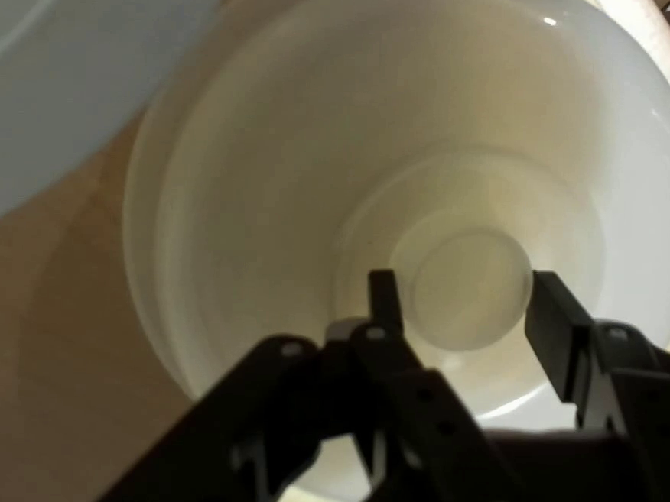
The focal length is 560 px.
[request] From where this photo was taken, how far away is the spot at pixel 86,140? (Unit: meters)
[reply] 0.106 meters.
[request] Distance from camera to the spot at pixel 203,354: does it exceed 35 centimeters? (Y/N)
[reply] N
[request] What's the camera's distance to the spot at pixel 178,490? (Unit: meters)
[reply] Depth: 0.083 meters.
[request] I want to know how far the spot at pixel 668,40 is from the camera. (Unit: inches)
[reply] Close to 8.7 inches.
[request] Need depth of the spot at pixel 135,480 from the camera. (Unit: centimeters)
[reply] Roughly 8.5 centimeters.
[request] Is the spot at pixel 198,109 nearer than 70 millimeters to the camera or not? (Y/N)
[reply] N
